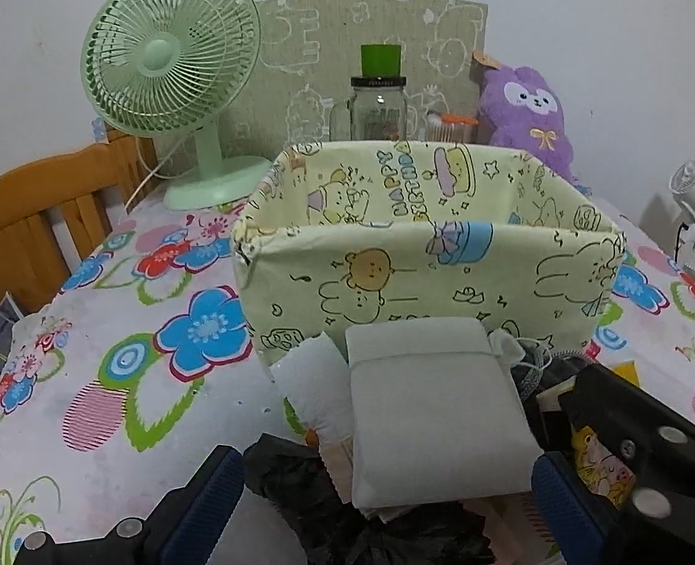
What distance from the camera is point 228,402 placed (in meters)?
0.207

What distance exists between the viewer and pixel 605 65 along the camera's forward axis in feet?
1.650

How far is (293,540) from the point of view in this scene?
5.46 inches

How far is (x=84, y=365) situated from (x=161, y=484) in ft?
0.459

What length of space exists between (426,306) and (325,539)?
0.115 meters

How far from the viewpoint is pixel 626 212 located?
0.673m

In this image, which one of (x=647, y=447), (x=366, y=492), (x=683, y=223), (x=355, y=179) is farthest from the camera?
(x=683, y=223)

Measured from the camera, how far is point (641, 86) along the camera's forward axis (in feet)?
1.680

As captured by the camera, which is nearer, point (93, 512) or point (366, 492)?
point (366, 492)

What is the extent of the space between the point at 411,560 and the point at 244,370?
16.0cm

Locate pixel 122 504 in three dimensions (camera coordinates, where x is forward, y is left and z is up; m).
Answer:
(0.151, 0.126, -0.111)

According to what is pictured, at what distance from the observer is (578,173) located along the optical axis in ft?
2.078

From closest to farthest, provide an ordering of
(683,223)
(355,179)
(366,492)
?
(366,492) → (355,179) → (683,223)

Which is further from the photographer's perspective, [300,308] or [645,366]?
[645,366]

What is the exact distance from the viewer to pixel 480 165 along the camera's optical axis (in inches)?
11.07

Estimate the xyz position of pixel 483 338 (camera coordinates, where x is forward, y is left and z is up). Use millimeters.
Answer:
(163, -62, -24)

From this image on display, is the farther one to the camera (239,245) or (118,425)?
(118,425)

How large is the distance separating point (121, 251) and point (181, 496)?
402mm

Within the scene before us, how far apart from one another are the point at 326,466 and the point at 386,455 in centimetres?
2.5

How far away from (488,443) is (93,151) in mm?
722

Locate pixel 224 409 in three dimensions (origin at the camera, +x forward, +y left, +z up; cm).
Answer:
(20.3, 7.2, -7.1)

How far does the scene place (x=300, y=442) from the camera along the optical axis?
183mm

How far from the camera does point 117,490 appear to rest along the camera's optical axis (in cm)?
15.8
